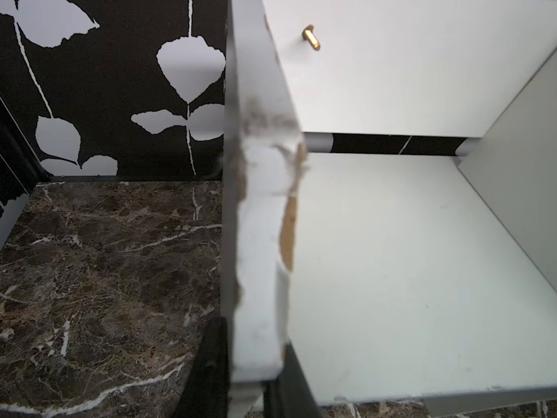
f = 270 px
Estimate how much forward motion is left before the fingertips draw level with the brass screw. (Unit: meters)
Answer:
Approx. 0.094 m.
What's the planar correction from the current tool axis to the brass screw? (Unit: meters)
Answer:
Right by 0.032 m; up by 0.087 m.
